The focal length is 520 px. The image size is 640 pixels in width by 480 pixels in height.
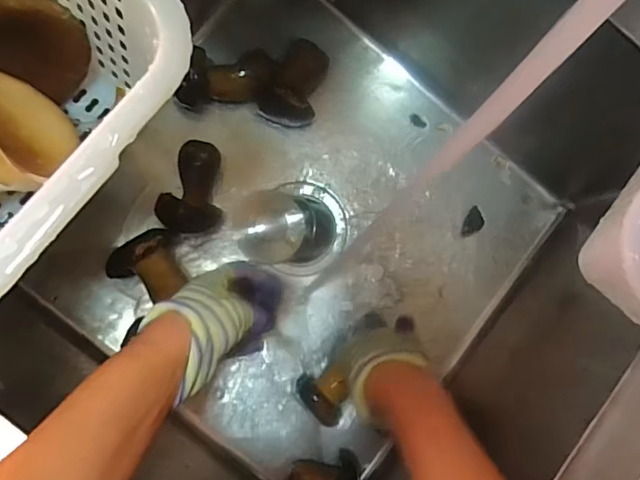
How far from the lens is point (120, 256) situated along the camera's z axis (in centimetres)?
54.6

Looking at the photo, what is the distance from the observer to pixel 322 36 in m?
0.62

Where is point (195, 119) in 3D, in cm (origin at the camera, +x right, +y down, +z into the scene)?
(-14.6, -14.1, 61.3)

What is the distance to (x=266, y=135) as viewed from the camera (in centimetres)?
62.1

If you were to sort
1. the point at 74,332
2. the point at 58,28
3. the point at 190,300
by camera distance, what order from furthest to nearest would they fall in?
the point at 74,332, the point at 190,300, the point at 58,28

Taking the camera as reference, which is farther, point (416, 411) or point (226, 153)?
point (226, 153)

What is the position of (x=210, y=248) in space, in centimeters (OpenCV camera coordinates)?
(-12.6, 1.0, 60.4)

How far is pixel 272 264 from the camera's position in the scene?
0.61m

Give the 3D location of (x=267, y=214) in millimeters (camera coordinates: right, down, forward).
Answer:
(-62, -30, 613)

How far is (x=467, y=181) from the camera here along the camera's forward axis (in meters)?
0.64

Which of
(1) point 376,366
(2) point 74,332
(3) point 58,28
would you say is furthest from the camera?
(2) point 74,332

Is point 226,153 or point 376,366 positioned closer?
point 376,366

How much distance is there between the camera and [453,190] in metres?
0.64

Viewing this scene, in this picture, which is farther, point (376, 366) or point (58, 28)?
point (376, 366)

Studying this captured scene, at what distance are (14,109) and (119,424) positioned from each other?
0.644 feet

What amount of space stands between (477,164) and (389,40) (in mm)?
188

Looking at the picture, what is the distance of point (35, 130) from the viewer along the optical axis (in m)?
0.32

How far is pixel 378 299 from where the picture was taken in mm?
624

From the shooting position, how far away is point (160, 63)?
24.9 centimetres

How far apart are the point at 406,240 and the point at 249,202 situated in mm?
194

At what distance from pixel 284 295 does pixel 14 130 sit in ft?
1.17

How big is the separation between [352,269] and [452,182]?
0.534ft

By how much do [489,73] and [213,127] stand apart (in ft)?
1.08
